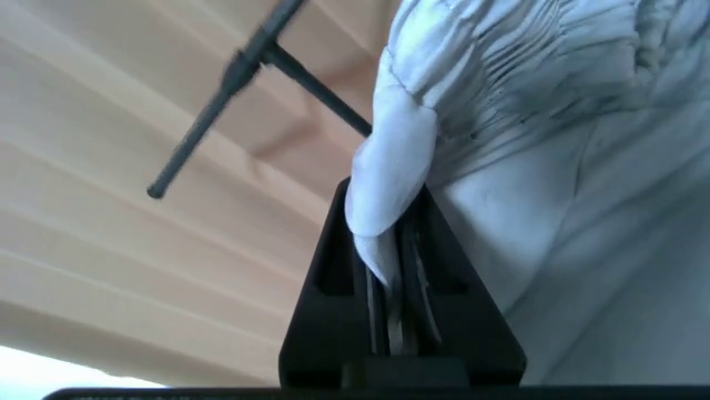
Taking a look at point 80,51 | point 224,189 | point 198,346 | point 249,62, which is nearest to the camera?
point 249,62

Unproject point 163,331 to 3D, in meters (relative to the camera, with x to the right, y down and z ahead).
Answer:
(-0.547, 0.382, 1.054)

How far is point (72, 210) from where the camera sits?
76.4 cm

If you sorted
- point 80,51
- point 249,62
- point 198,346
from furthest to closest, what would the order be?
point 198,346, point 80,51, point 249,62

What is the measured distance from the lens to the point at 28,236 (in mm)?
758

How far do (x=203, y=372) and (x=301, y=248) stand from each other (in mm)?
677

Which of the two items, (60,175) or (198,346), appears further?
(198,346)

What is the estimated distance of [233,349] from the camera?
46.45 inches

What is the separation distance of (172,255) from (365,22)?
2.253 feet

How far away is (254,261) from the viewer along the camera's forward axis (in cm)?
94.3

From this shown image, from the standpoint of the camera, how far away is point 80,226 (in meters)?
0.788

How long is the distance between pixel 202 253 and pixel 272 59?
617 mm

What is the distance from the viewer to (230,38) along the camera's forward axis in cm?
63.7

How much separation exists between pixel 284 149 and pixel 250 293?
0.463 metres

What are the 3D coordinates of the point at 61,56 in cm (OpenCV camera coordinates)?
(-47.9, -24.4, 59.4)

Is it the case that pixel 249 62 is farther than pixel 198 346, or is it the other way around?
pixel 198 346

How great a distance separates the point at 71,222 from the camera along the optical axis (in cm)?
77.5

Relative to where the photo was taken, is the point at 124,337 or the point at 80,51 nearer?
the point at 80,51

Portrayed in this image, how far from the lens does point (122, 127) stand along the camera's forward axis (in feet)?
2.286

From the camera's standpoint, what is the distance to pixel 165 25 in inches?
24.28

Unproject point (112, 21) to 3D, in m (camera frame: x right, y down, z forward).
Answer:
(-0.398, -0.304, 0.599)

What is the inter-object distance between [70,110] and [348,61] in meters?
0.519

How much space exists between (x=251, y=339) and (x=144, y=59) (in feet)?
2.861
